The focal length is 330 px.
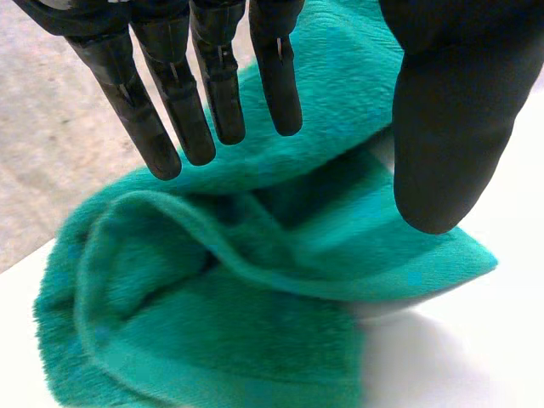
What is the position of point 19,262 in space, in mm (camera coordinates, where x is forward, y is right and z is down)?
(582, -445, 97)

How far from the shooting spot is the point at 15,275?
51.0 centimetres

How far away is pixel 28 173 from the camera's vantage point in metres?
0.594

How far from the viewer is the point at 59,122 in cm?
62.6

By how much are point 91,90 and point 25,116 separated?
0.422 ft

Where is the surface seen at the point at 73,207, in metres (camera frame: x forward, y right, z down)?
(0.643, -0.387, 0.002)

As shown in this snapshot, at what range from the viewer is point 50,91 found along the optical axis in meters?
0.615

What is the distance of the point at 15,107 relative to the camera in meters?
0.580

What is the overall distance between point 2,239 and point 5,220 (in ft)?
0.106

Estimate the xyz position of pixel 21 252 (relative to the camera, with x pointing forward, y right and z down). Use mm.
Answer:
(588, -447, 82)

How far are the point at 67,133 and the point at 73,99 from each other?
68 mm

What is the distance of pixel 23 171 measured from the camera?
58.9 centimetres

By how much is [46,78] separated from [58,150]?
0.133m

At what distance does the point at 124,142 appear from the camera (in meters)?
0.709

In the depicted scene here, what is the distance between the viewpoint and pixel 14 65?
58.0 cm

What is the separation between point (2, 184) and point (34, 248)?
4.86 inches

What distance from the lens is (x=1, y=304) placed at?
0.408 meters

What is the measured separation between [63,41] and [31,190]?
11.42 inches
